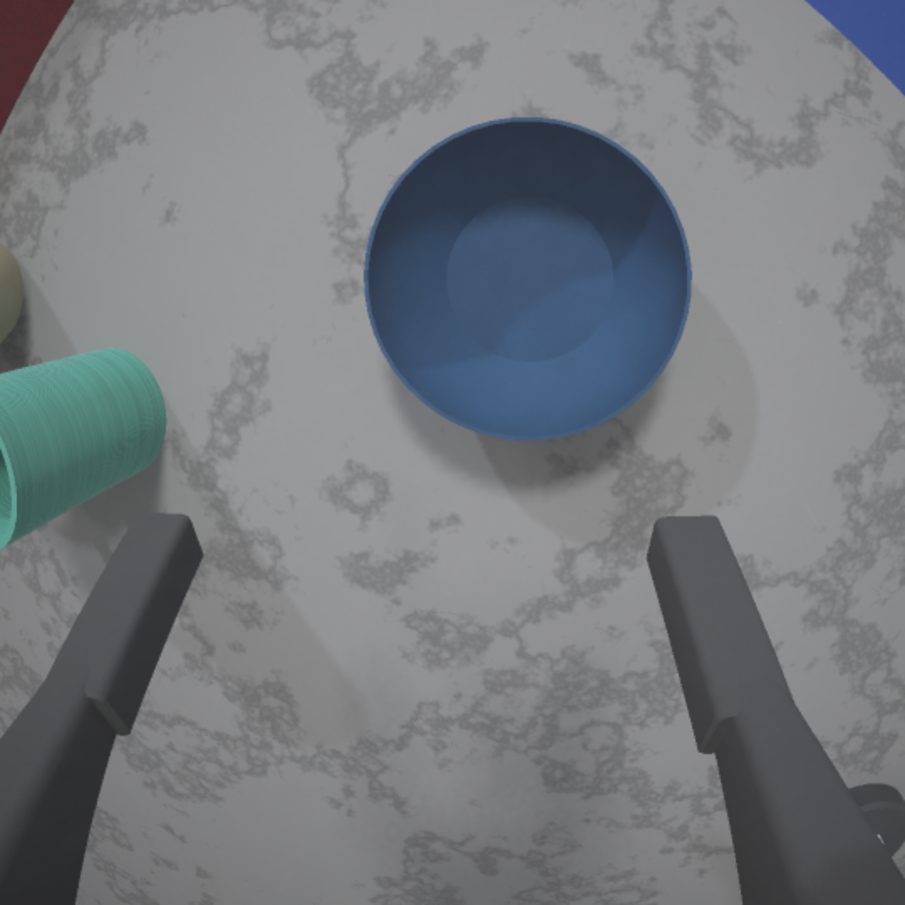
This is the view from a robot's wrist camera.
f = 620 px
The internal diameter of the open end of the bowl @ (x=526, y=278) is 10.8 centimeters.
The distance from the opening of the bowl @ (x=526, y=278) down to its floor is 3.8 centimeters.
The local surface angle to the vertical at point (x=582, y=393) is 32°.
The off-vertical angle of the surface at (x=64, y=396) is 0°.
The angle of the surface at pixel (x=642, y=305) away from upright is 38°.
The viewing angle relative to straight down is 18°.
